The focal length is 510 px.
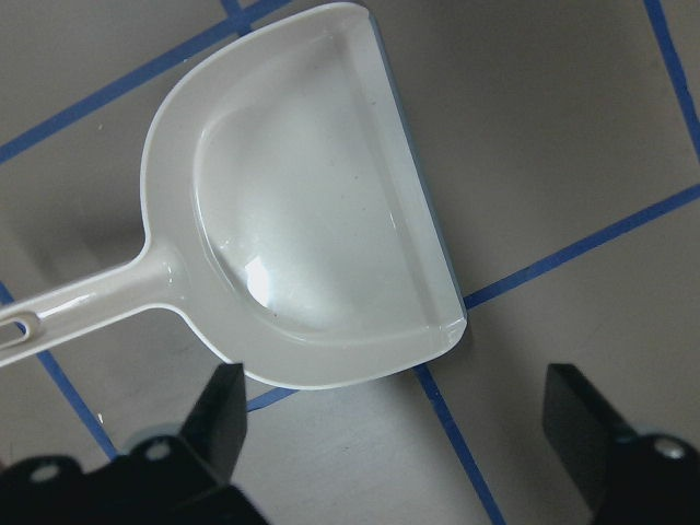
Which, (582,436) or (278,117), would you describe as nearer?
(582,436)

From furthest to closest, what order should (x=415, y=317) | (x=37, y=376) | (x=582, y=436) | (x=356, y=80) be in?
(x=37, y=376)
(x=415, y=317)
(x=356, y=80)
(x=582, y=436)

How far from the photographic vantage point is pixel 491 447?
381 mm

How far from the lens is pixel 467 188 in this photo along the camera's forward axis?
0.351 m

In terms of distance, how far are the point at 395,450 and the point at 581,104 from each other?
0.280 m

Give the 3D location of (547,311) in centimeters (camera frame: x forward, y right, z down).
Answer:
(36.7, 14.0, 3.6)

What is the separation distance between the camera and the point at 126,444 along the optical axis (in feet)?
1.153

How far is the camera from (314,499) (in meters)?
0.387

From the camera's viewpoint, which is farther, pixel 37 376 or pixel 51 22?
pixel 37 376

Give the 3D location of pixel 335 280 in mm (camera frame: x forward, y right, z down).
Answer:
(342, -13, 13)

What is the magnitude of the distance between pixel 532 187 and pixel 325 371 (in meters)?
0.190

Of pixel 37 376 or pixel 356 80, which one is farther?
pixel 37 376

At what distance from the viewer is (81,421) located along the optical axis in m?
0.378

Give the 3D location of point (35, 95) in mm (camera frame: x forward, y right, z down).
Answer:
(347, -220, -114)

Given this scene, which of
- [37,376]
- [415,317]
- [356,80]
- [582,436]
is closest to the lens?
[582,436]

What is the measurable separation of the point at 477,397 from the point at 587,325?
0.315 feet

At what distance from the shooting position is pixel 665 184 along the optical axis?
352 millimetres

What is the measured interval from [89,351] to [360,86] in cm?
26.9

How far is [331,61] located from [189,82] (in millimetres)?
88

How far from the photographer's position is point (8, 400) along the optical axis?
1.234ft

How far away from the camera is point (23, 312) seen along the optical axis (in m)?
0.281

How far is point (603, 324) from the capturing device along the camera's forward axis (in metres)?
0.368

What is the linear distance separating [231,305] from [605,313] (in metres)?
0.265
